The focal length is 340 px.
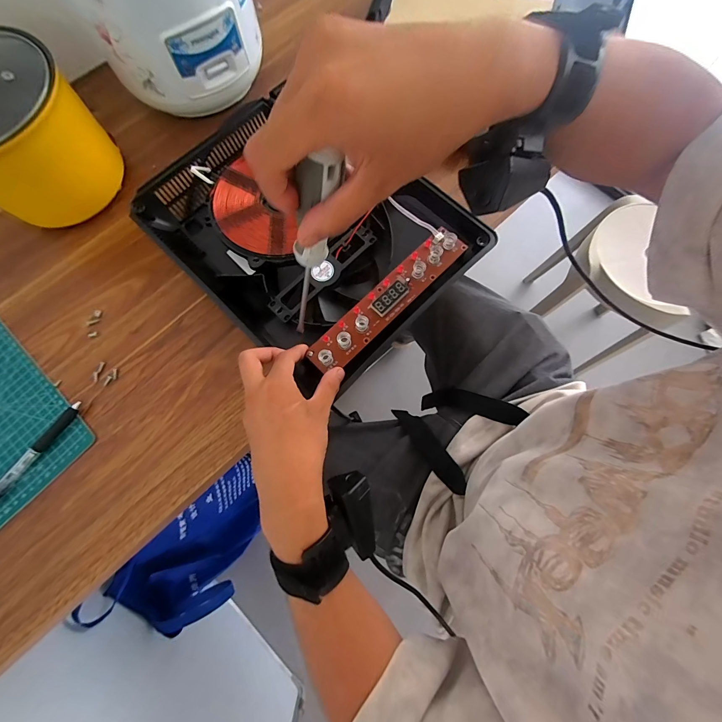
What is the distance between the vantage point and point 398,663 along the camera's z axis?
257mm

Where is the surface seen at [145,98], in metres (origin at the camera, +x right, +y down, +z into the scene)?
(-0.297, -0.360, 0.461)

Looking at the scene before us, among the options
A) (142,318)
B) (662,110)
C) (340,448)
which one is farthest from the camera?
(340,448)

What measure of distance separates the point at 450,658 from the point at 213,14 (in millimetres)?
691

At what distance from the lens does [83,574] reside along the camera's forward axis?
0.34 metres

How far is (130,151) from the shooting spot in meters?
0.48

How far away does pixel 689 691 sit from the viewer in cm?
14.1

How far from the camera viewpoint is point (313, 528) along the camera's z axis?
0.24 meters

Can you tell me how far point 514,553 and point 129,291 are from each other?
0.50 meters

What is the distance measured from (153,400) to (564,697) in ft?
1.40

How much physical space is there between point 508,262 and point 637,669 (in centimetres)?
119.8

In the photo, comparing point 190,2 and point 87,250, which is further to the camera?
point 87,250

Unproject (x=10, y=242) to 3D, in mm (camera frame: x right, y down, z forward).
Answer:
(-465, -157, 445)

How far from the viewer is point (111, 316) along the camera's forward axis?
413 millimetres

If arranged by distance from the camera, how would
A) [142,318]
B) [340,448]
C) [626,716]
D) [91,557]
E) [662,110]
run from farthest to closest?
[340,448], [142,318], [91,557], [662,110], [626,716]

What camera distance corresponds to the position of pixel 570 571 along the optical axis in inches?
8.33

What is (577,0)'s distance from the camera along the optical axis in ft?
1.56

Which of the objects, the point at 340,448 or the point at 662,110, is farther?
the point at 340,448

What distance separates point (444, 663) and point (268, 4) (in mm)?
924

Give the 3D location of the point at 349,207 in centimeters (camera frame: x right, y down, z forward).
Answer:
(-0.6, -8.3, 18.2)

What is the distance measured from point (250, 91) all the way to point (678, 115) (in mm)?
522

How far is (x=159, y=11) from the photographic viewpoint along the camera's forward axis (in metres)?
0.36

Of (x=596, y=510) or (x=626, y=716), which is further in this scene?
(x=596, y=510)
